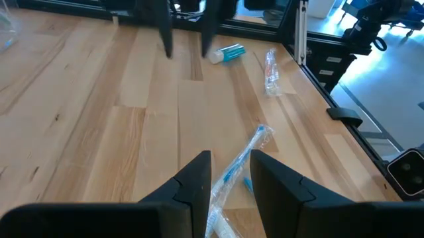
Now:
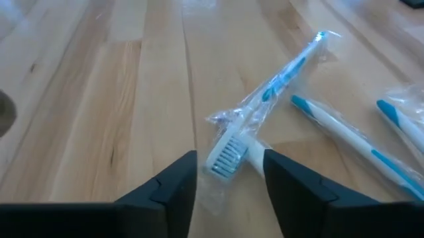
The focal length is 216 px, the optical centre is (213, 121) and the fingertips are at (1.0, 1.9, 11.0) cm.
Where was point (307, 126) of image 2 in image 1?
[250, 199]
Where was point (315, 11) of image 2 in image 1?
[273, 109]
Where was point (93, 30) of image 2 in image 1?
[107, 92]
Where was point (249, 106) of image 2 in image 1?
[216, 185]
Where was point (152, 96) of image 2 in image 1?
[150, 160]
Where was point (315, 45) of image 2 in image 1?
[256, 137]
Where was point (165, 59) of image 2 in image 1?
[162, 129]
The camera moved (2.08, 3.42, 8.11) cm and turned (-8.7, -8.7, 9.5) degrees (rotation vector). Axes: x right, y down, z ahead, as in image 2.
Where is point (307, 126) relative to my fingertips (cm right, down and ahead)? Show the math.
Same point in image 1: (250, 199)
Lens distortion: small
Without the rotation = (250, 199) rotated by (8.7, 8.7, -9.5) degrees = (293, 156)
Parallax in y = 156 - 126 = 30 px
Pixels from centre = 156 - 121 = 35 px
Depth = (focal length * move down - pixels from centre * move ahead) / parallax = (216 * 3.42 - 35 * 8.11) / 30 = (738.72 - 283.85) / 30 = 454.87 / 30 = 15.2 cm
Right of the camera = (x - centre x) * depth / focal length = (307 - 213) * 15.2 / 216 = 6.6 cm
Down from the camera = (y - centre y) * depth / focal length = (126 - 121) * 15.2 / 216 = 0.4 cm
Offset = (right, down, depth) - fingertips = (6.6, 0.4, 15.2) - (1.0, 1.9, 11.0) = (5.6, -1.5, 4.2) cm
Would the fingertips close on that exact spot? no
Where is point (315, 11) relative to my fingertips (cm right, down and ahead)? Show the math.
Same point in image 1: (273, 109)
Lens distortion: small
Without the rotation = (273, 109) rotated by (8.7, 8.7, -9.5) degrees = (306, 60)
Parallax in y = 60 - 11 = 49 px
Pixels from centre = 60 - 121 = -61 px
Depth = (focal length * move down - pixels from centre * move ahead) / parallax = (216 * 3.42 - (-61) * 8.11) / 49 = (738.72 - (-494.71)) / 49 = 1233.43 / 49 = 25.2 cm
Right of the camera ~ 12.0 cm
Down from the camera ~ -13.1 cm
Offset = (right, down, depth) - fingertips = (12.0, -13.1, 25.2) - (1.0, 1.9, 11.0) = (11.0, -15.0, 14.2) cm
Would the fingertips close on that exact spot? no
